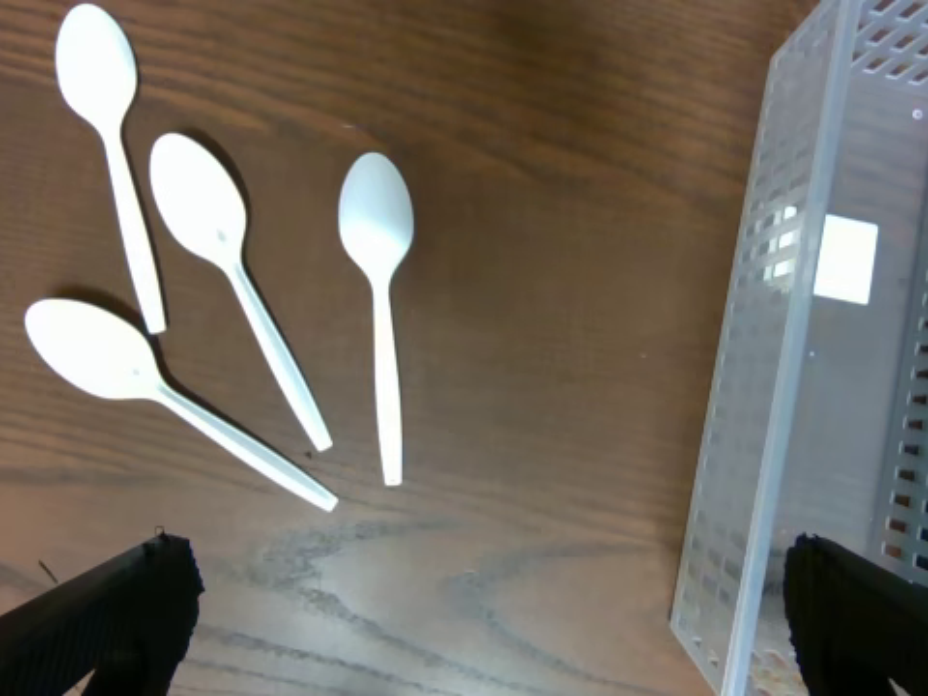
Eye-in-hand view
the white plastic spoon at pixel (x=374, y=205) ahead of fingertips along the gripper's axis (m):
0.245
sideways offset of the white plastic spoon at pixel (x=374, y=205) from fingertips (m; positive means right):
-0.055
